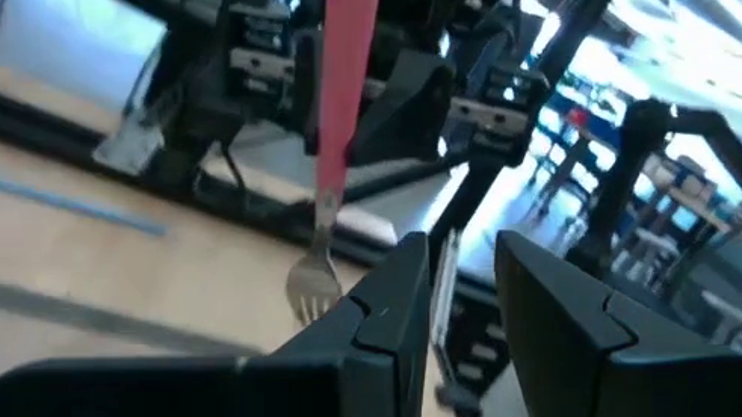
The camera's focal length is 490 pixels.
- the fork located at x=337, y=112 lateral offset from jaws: 4.0 centimeters left
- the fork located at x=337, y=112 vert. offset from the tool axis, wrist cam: 0.8 centimeters up
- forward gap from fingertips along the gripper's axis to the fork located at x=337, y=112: 9.2 centimeters
